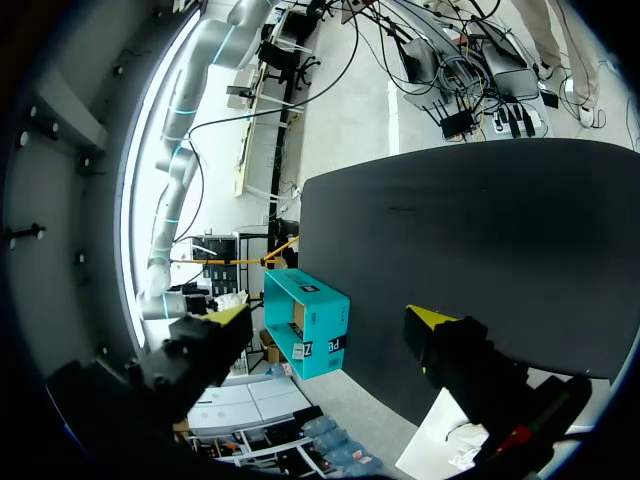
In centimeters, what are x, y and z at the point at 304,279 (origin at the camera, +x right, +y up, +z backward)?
(-7.7, -16.8, -78.8)

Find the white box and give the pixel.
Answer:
(440,450)

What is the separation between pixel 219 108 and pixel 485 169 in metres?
3.75

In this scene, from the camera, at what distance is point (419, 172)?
1.408 ft

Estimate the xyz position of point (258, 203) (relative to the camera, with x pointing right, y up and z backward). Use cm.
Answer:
(-107.6, 51.4, -327.9)

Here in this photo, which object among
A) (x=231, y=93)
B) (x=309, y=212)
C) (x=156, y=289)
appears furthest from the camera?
(x=231, y=93)

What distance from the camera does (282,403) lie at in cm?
232.0

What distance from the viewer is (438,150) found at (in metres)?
0.38

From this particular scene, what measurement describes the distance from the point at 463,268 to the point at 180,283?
3.42 meters

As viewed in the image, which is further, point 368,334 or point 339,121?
point 339,121

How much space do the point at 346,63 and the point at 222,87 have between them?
2.23 m

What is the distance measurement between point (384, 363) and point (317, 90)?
308.6cm

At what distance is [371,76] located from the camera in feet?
5.19

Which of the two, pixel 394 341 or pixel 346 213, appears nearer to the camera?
pixel 394 341

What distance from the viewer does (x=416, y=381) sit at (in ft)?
1.28

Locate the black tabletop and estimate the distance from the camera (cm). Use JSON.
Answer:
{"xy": [480, 230], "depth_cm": 31.0}

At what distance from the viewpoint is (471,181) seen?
1.061ft

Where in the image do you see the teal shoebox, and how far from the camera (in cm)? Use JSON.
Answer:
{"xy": [307, 322], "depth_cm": 55.2}

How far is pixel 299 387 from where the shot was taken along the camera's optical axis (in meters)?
2.74

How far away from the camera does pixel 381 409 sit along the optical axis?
136.0 centimetres
